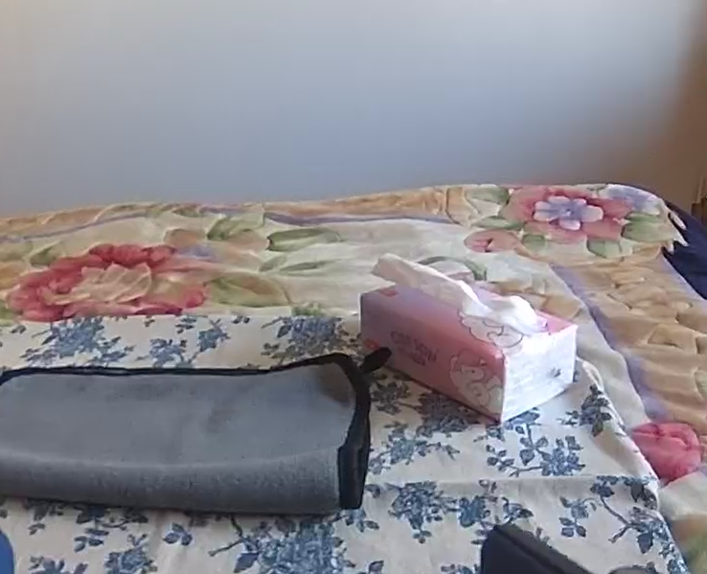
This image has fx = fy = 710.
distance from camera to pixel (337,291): 77.7 centimeters.
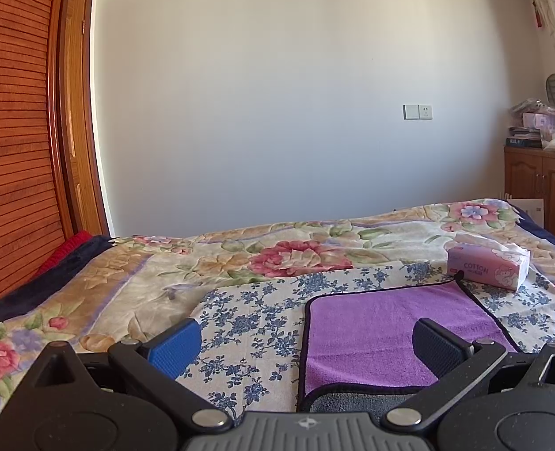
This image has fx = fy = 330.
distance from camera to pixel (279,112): 173.5 centimeters.
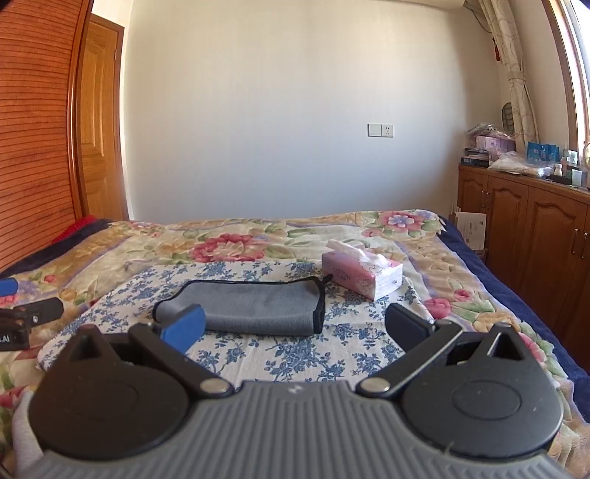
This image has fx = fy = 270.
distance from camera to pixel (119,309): 46.8 centimeters.
